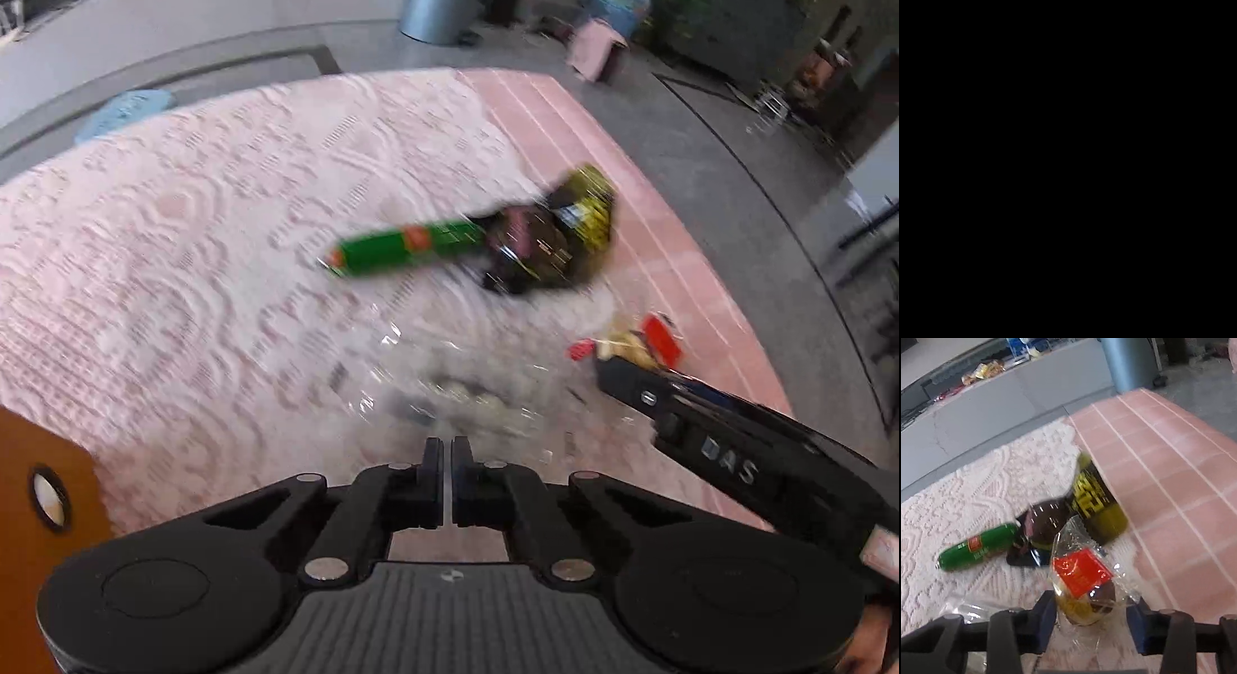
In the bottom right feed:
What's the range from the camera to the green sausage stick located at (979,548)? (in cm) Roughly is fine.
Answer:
24 cm.
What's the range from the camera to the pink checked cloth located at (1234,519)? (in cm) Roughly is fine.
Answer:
19 cm.
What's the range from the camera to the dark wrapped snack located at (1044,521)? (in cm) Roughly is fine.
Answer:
22 cm.
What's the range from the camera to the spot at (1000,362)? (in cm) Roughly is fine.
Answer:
152 cm.
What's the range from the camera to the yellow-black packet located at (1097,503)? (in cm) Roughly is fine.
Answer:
21 cm.
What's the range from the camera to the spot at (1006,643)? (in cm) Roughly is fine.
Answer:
7 cm.
